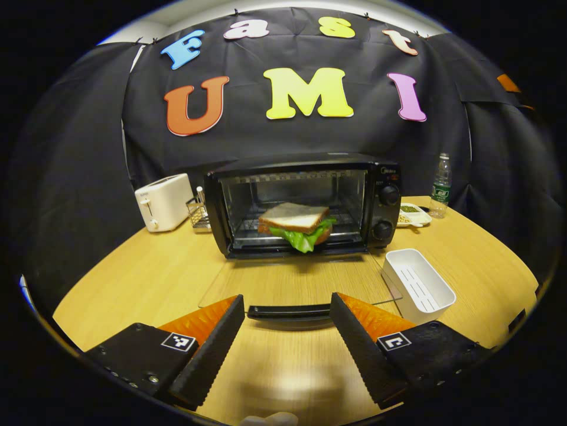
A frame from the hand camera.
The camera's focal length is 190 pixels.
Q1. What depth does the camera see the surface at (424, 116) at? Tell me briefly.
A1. 56.5 centimeters.

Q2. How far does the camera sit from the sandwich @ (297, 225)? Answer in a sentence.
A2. It's roughly 31.5 centimeters from the lens.

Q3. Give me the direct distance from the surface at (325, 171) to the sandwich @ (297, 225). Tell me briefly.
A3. Best guess: 11.1 centimeters.

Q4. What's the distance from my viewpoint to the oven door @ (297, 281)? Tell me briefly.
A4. Depth: 30.6 centimeters.

